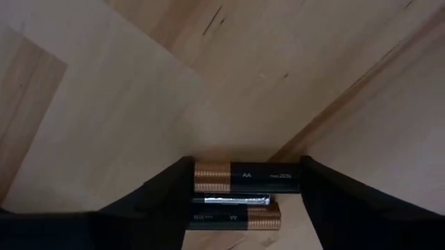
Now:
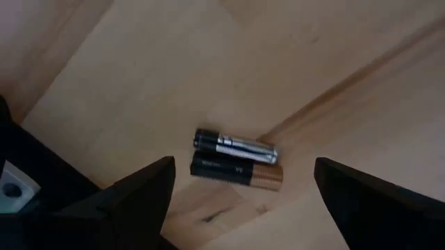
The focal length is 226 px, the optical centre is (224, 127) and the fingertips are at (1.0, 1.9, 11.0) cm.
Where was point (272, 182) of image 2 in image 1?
[270, 222]
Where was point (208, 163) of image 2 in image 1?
[200, 217]
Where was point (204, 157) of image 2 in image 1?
[194, 211]
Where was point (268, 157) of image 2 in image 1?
[261, 200]
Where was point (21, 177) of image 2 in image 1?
out of view
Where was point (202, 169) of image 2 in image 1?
[195, 223]
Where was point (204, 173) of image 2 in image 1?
[198, 227]
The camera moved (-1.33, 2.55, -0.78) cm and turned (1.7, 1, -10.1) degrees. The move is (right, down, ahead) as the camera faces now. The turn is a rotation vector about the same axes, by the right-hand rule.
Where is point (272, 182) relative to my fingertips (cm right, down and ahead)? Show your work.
Match in image 1: (270, 222)
Lens distortion: small
Without the rotation = (270, 222) rotated by (-1.7, -1, 10.1) degrees = (248, 236)
Disparity in y = 236 - 182 = 54 px
Pixels from centre = 236 - 127 = 109 px
Depth = (focal length * move down - pixels from centre * move ahead) / disparity = (226 * 2.55 - 109 * (-0.78)) / 54 = (576.3 - (-85.02)) / 54 = 661.32 / 54 = 12.2 cm
Right of the camera = (x - centre x) * depth / focal length = (272 - 224) * 12.2 / 226 = 2.6 cm
Down from the camera = (y - centre y) * depth / focal length = (182 - 127) * 12.2 / 226 = 3.0 cm
Offset = (right, down, depth) - fingertips = (2.6, 3.0, 12.2) - (1.0, 1.9, 11.0) = (1.6, 1.1, 1.2) cm
Would closing now pinch that exact spot? maybe
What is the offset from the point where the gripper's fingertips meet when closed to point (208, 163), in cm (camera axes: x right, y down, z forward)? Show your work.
Match in image 1: (200, 217)
Lens distortion: small
Without the rotation = (200, 217) rotated by (-1.7, -1, 10.1) degrees = (179, 219)
Disparity in y = 219 - 163 = 56 px
Pixels from centre = 219 - 127 = 92 px
Depth = (focal length * move down - pixels from centre * move ahead) / disparity = (226 * 2.55 - 92 * (-0.78)) / 56 = (576.3 - (-71.76)) / 56 = 648.06 / 56 = 11.6 cm
Right of the camera = (x - centre x) * depth / focal length = (208 - 224) * 11.6 / 226 = -0.8 cm
Down from the camera = (y - centre y) * depth / focal length = (163 - 127) * 11.6 / 226 = 1.8 cm
Offset = (right, down, depth) - fingertips = (-0.8, 1.8, 11.6) - (1.0, 1.9, 11.0) = (-1.8, -0.1, 0.6) cm
Would closing now pinch that exact spot? maybe
